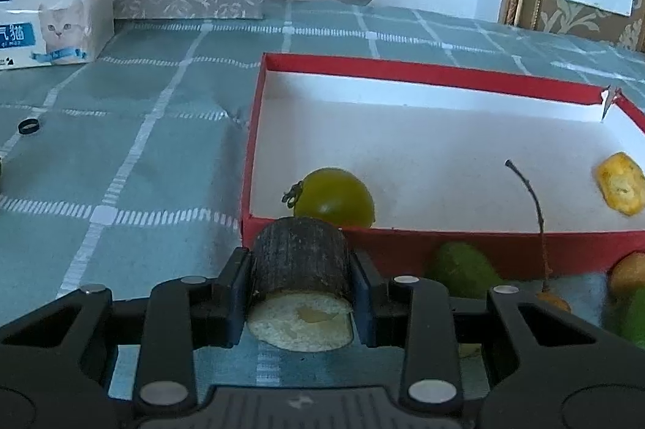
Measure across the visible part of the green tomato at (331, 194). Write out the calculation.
Real span ~ 3.8 cm
Opposite edges: (292, 185), (374, 206)
Span in the image = sqrt((374 - 292)**2 + (206 - 185)**2) = 85 px
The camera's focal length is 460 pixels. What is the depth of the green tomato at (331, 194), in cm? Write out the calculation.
Distance from the camera = focal length * real span / span in the image = 460 * 3.8 / 85 = 20.6 cm
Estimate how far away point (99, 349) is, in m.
0.076
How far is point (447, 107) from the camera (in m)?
0.344
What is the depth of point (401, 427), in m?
0.054
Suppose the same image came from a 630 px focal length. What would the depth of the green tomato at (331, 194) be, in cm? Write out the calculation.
Distance from the camera = focal length * real span / span in the image = 630 * 3.8 / 85 = 28.2 cm
